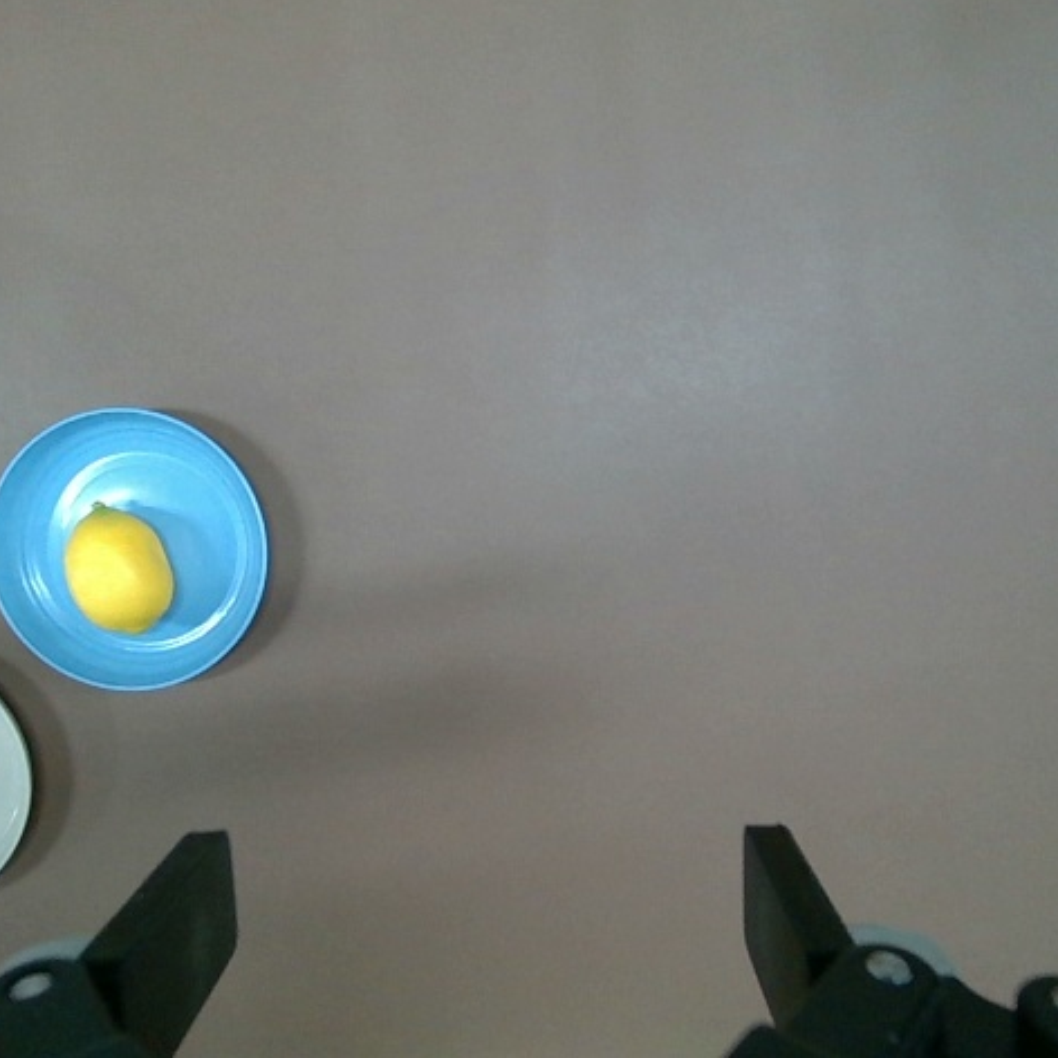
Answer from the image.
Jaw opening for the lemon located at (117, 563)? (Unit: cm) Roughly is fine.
8 cm
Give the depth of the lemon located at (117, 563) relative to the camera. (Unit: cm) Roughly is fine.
56 cm
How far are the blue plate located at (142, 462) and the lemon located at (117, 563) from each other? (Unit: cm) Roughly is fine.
8 cm
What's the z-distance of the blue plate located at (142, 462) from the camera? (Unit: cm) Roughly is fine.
61 cm
